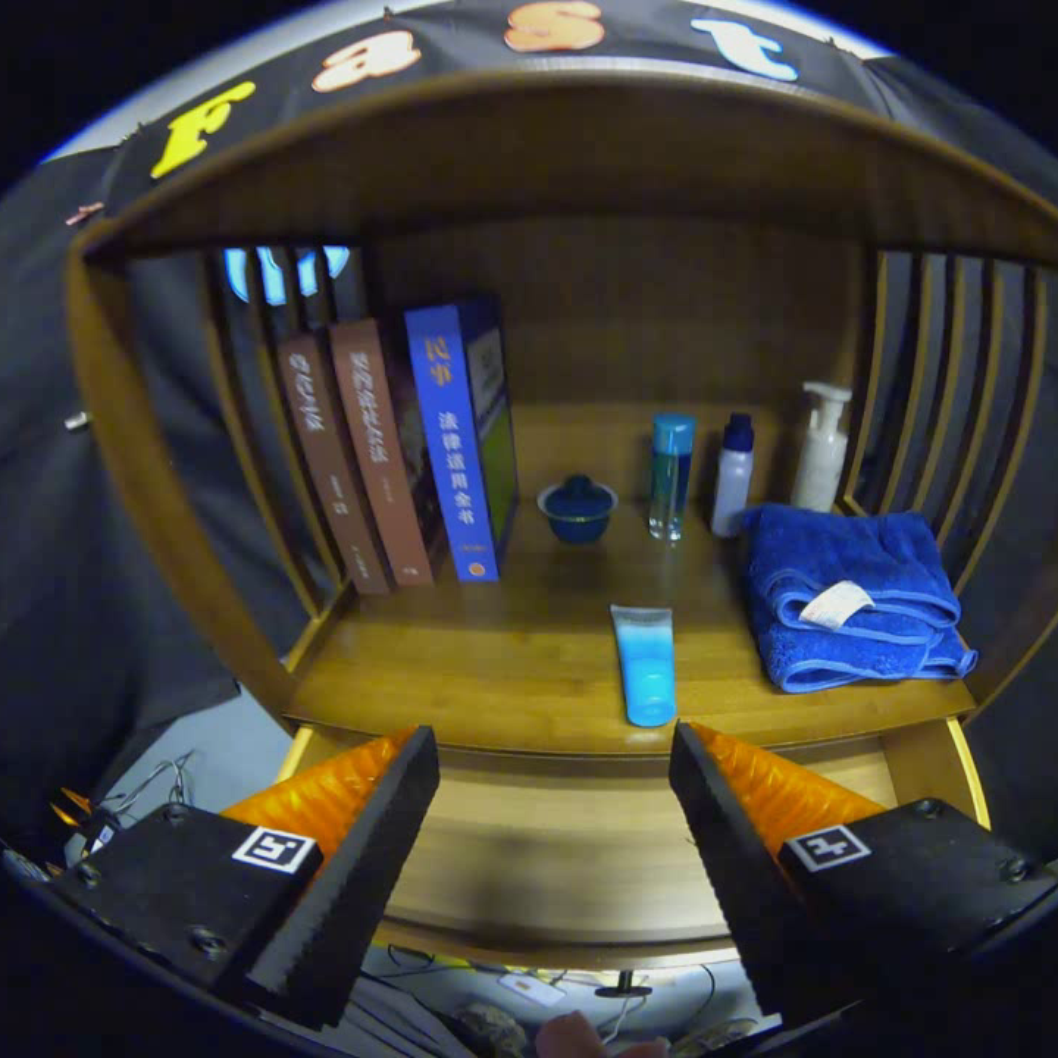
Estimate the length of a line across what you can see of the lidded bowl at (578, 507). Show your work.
Actual size ≈ 7.3 cm
Edge pixels: (541, 493), (607, 524)
Size in the image = √((607 − 541)² + (524 − 493)²) = 73 px
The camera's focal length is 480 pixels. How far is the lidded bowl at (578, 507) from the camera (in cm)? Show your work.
Distance from the camera = focal length × actual size / size in the image = 480 × 7.3 / 73 = 48.0 cm
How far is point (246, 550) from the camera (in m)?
1.037
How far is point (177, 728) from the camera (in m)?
0.854
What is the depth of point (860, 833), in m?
0.061
